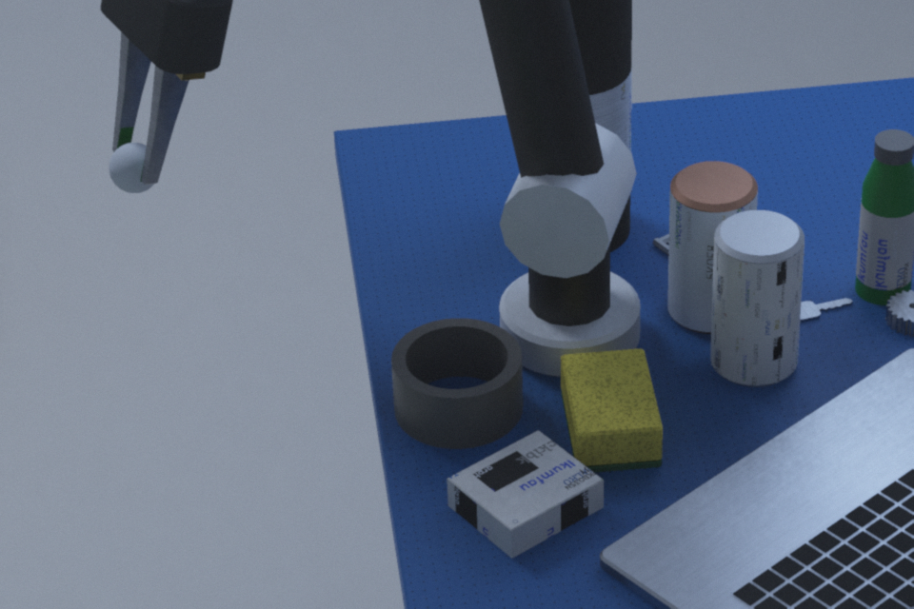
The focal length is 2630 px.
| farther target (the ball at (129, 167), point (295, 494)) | point (295, 494) |
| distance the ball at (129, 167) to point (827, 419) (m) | 0.57 |
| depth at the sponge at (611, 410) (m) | 1.91 |
